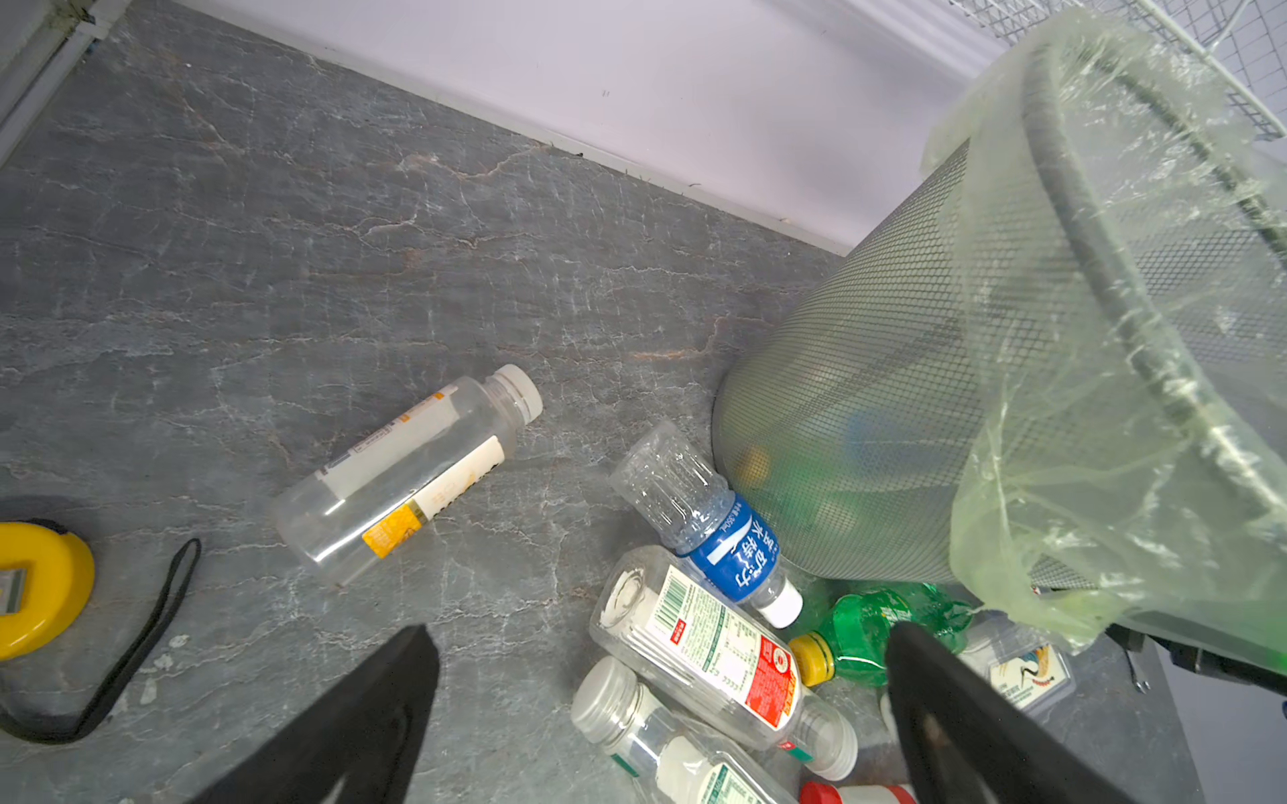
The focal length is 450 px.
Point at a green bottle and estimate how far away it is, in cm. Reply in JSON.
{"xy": [842, 648], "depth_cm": 34.1}
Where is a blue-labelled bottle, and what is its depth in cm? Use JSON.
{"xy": [708, 523], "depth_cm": 30.8}
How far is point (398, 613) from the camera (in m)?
0.273
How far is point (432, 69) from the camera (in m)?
0.411
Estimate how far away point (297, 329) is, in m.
0.302
